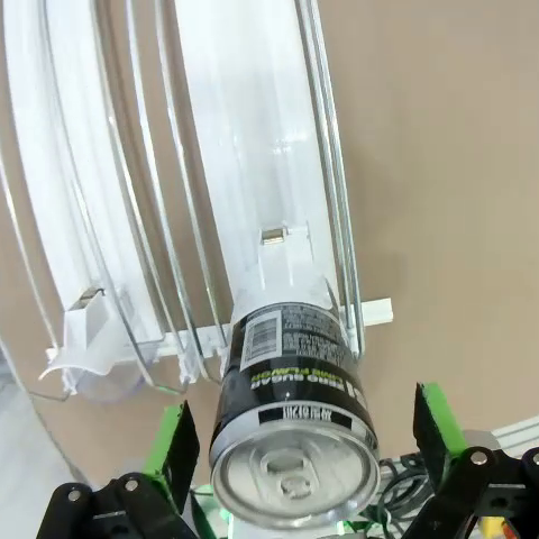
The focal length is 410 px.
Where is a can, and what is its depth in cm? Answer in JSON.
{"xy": [293, 446], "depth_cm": 11.5}
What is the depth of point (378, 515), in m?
0.465
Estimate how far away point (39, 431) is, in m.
1.341
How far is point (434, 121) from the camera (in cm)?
21.6
